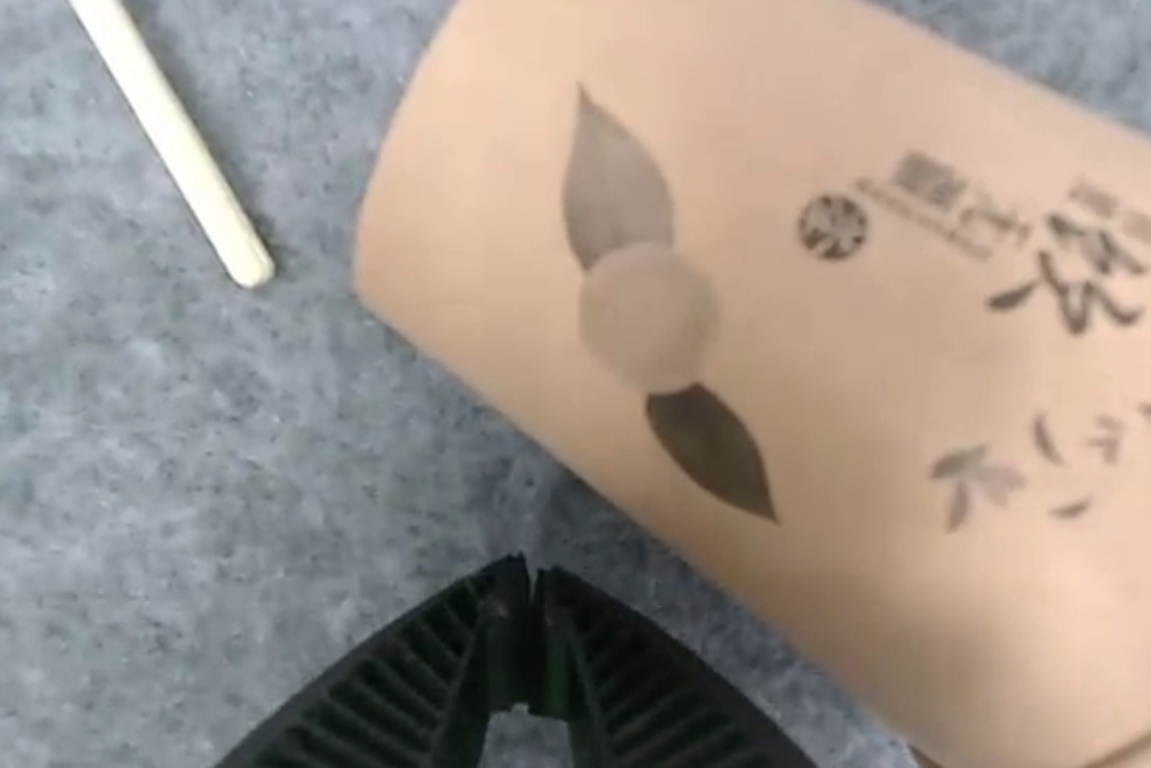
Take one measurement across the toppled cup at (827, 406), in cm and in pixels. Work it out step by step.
True span ≈ 5.6 cm
Opposite edges: (737, 594), (992, 63)
Span in pixels = √((992 - 737)² + (594 - 63)²) = 589 px
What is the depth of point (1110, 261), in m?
0.076
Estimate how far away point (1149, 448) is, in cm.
7.4
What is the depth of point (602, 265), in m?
0.083
